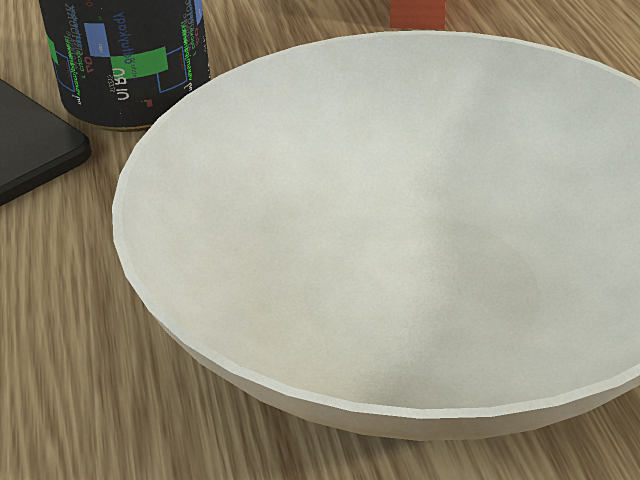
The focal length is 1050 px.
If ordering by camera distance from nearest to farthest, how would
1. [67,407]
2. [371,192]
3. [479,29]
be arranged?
1. [67,407]
2. [371,192]
3. [479,29]

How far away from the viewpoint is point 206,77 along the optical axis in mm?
457

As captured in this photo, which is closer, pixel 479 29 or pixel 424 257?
pixel 424 257

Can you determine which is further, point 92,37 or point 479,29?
point 479,29

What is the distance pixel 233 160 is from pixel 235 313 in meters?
0.067

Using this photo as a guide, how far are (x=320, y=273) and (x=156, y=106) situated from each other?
0.392ft

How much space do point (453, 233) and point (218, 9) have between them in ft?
0.699

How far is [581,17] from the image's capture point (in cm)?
51.1

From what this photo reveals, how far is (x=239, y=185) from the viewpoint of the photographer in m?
0.382

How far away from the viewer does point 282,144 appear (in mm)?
396

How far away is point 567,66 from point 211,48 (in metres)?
0.185

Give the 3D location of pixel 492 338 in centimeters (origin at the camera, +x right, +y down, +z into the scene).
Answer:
(5.6, 3.2, 34.0)

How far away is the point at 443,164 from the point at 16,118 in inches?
7.14

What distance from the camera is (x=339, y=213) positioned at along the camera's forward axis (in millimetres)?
391

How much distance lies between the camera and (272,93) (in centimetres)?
39.6

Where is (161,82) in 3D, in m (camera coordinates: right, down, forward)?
(-0.065, -0.065, 0.433)

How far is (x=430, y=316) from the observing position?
1.143ft

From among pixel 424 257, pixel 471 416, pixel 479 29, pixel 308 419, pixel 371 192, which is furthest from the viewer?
pixel 479 29

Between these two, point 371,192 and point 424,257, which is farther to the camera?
point 371,192

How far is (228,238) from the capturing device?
368 mm

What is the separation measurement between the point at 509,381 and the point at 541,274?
5.3 centimetres

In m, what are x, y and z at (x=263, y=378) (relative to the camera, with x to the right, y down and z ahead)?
(-0.014, 0.035, 0.268)

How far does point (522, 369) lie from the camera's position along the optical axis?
0.327m
